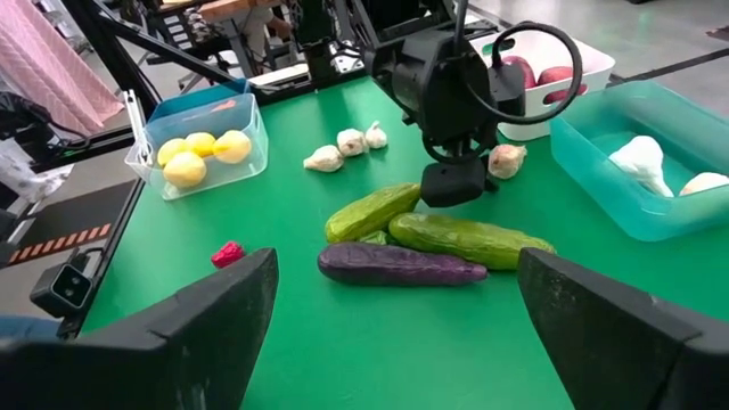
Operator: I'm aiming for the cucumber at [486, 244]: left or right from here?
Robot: right
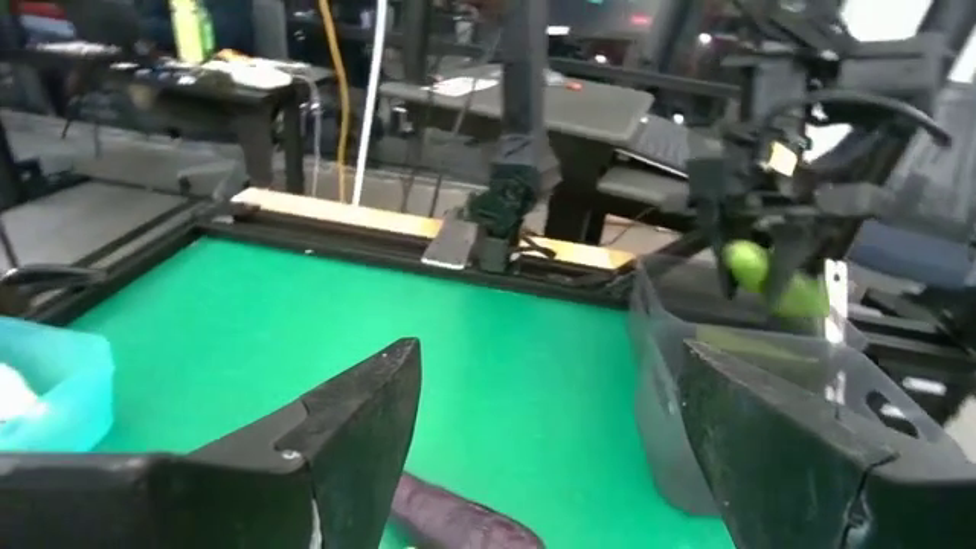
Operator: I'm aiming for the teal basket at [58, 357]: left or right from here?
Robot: left
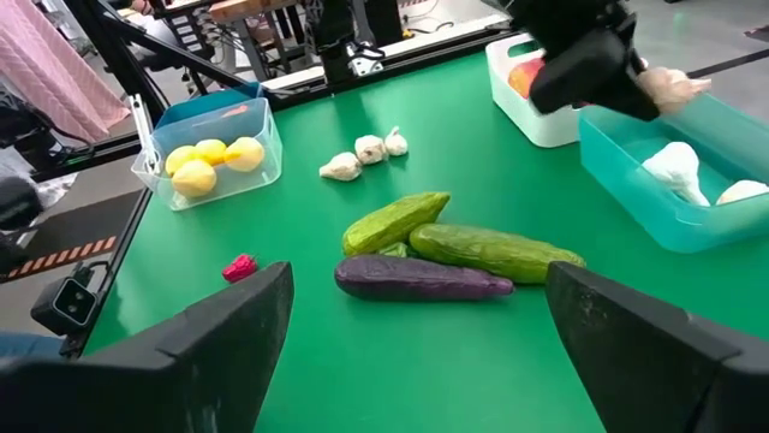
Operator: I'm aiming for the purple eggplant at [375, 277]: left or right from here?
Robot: left
